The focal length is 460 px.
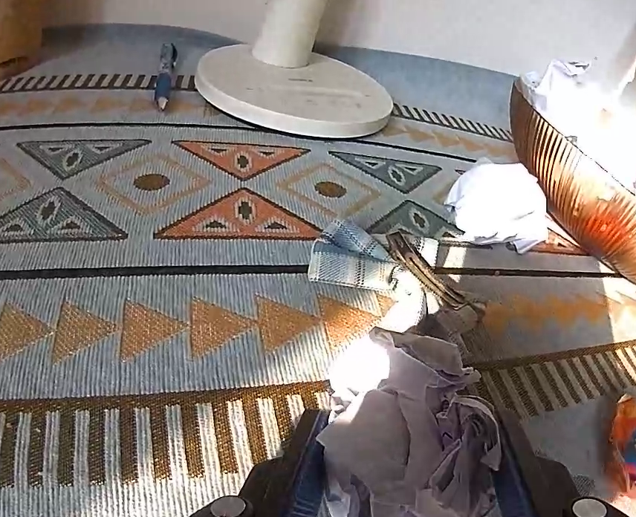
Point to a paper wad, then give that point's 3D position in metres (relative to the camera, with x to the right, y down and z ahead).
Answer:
(411,463), at (0.019, 0.044, 0.090)

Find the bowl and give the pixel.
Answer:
[627,232]

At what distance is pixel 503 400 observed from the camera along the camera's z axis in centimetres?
17.2

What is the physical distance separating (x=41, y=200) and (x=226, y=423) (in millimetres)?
147

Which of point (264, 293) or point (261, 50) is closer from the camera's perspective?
point (264, 293)

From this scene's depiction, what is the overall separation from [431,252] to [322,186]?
0.254ft

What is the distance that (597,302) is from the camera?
0.247 m

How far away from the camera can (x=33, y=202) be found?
0.193 metres

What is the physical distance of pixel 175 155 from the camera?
248mm

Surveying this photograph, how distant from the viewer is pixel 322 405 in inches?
6.03

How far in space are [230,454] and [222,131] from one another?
0.207 m

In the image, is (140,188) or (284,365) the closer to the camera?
(284,365)

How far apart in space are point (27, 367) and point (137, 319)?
4.7 centimetres

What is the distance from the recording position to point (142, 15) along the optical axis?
36.1 centimetres

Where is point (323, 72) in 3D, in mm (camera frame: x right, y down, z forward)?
(0, -155, 360)

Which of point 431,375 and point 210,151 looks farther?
point 210,151

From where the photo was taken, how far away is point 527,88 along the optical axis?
0.263 m

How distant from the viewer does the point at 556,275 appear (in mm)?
256

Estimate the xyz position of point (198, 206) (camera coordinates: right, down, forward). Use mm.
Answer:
(-59, -26, 219)
